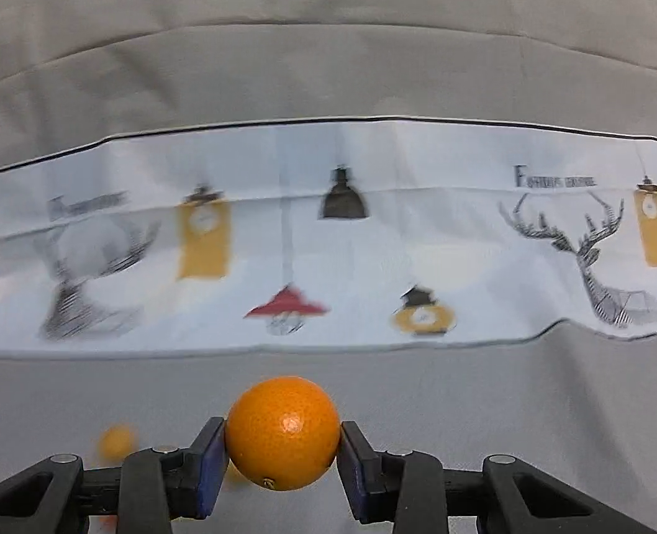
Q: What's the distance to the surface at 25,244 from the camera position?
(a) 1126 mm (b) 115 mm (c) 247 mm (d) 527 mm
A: (d) 527 mm
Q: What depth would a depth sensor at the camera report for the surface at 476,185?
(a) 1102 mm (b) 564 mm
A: (b) 564 mm
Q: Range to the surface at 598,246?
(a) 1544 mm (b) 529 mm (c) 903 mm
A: (b) 529 mm
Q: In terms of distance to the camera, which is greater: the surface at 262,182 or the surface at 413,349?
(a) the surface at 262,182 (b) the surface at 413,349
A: (a) the surface at 262,182
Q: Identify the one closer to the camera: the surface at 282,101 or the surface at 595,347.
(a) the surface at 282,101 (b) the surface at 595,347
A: (b) the surface at 595,347
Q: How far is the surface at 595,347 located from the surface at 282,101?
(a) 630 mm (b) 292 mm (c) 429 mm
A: (c) 429 mm
